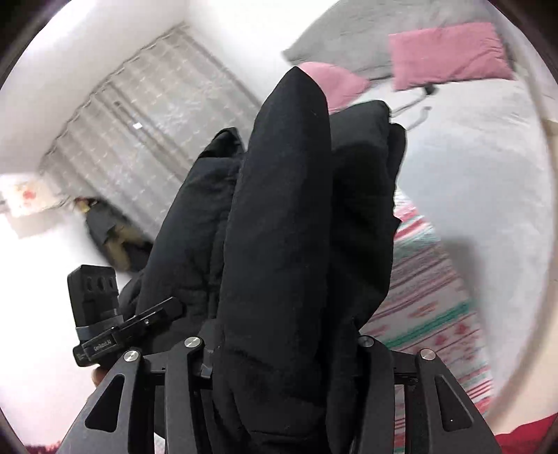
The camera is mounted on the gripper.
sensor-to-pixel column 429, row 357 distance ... 0.06 m
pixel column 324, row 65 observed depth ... 1.15 m
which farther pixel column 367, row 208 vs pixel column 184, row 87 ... pixel column 184, row 87
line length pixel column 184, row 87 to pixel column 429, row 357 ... 2.92 m
